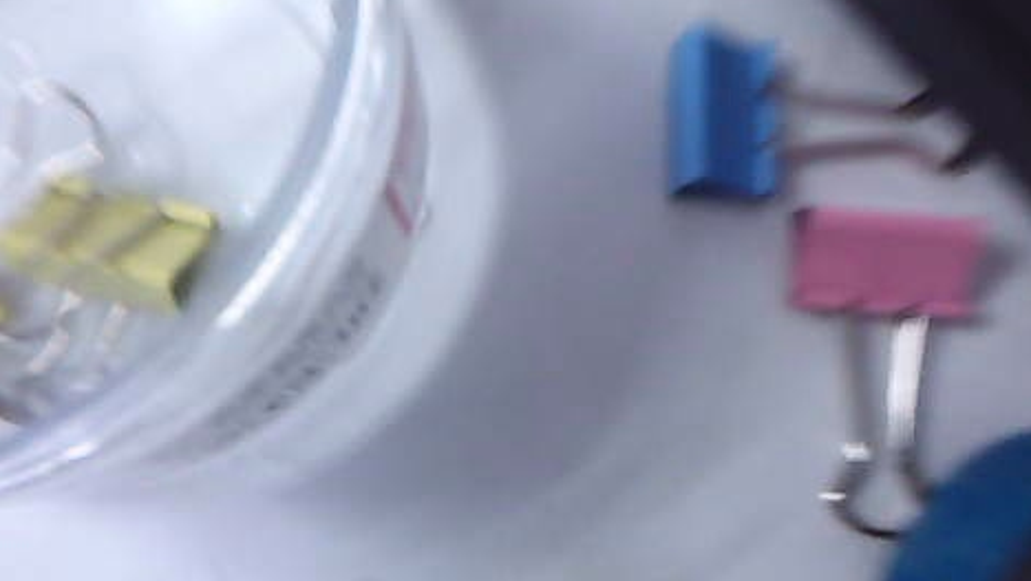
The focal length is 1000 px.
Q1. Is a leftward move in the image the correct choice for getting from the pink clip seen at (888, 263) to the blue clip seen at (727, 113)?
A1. yes

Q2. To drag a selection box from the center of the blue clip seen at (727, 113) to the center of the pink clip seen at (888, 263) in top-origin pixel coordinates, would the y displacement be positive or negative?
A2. positive

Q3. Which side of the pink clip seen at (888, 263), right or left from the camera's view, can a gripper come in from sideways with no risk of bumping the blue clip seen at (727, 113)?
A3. right

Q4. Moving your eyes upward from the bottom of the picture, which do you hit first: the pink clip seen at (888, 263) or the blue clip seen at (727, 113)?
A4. the pink clip

